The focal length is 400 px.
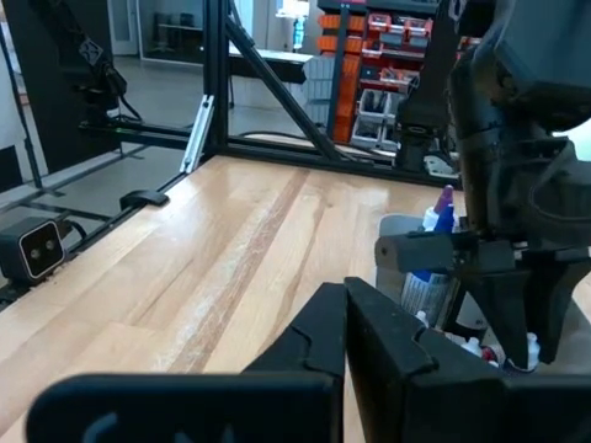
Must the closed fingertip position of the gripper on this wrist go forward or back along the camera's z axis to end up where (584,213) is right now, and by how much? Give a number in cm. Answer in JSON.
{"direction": "forward", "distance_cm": 8.8}

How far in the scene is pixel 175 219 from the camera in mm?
510

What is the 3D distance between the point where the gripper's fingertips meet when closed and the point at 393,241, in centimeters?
14.1

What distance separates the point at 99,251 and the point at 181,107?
133.53 inches

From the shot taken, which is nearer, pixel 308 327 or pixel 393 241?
pixel 308 327

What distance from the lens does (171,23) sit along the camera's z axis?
4617 millimetres

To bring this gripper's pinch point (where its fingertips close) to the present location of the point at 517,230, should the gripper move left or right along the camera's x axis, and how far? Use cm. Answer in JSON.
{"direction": "right", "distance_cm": 12.2}

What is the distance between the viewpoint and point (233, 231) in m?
0.493

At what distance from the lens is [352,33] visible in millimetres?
2397

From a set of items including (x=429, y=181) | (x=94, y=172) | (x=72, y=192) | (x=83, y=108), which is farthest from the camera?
(x=94, y=172)

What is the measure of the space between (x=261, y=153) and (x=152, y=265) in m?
0.382

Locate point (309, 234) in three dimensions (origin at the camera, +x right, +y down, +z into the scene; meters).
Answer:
(0.018, 0.016, 0.505)

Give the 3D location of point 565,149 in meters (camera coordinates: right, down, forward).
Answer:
(0.157, -0.042, 0.227)

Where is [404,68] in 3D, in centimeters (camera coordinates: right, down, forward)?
(64.0, -89.9, 232.7)

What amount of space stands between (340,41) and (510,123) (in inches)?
95.93

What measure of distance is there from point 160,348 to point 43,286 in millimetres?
144

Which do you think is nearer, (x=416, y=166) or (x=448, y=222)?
(x=448, y=222)

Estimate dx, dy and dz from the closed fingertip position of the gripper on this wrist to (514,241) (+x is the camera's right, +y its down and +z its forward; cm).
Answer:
(12.4, -0.6, 13.8)

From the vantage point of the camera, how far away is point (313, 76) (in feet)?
8.783

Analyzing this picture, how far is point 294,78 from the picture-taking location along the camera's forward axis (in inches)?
117.97

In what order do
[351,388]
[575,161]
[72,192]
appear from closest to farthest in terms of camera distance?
[575,161]
[351,388]
[72,192]

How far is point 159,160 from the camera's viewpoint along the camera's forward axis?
310.1 centimetres

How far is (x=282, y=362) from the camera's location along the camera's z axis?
0.062 metres

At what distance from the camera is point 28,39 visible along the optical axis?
2.224 m

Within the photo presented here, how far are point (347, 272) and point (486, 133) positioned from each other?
228 mm

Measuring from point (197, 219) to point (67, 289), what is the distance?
7.12 inches

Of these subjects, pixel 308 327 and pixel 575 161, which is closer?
pixel 308 327
